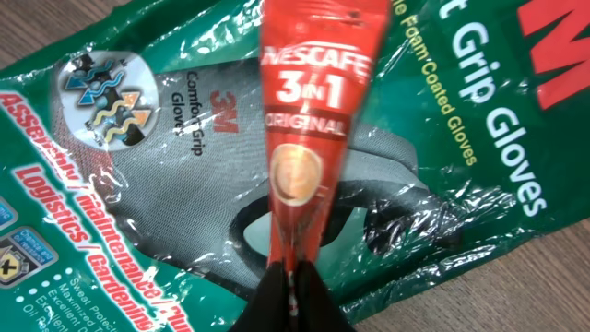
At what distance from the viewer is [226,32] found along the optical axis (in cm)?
9.1

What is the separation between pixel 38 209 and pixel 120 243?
0.094 feet

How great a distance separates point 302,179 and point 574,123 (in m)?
0.08

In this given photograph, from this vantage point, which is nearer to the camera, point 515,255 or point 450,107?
point 450,107

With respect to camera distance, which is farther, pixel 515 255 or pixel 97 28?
pixel 515 255

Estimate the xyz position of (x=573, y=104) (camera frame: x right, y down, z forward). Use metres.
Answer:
(0.082, -0.018, 0.087)

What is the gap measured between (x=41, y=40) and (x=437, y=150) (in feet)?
0.43

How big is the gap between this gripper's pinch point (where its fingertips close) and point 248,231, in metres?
0.02

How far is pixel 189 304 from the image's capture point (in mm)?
108

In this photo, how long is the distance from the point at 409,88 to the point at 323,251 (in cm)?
5.8

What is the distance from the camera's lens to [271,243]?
0.321ft

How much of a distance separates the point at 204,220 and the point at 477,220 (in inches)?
3.62

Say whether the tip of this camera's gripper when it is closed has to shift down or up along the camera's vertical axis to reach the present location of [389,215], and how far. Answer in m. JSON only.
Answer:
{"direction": "up", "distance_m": 0.018}

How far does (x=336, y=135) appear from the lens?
0.276ft

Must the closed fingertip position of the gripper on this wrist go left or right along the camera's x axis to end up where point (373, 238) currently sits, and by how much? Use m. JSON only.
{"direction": "right", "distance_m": 0.028}

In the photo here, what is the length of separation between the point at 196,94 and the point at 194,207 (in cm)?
3.8

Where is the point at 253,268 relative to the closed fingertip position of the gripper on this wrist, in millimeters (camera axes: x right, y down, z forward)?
(-14, 2, 11)

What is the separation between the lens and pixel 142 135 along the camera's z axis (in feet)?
0.31

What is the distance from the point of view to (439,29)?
0.08 m

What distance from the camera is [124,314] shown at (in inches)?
4.19

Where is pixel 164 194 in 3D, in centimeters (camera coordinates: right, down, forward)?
(-4.4, 1.0, 10.3)

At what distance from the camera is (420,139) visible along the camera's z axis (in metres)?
0.09

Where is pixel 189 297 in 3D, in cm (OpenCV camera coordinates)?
(-3.7, 4.8, 10.7)

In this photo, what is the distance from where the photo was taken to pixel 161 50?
0.09m
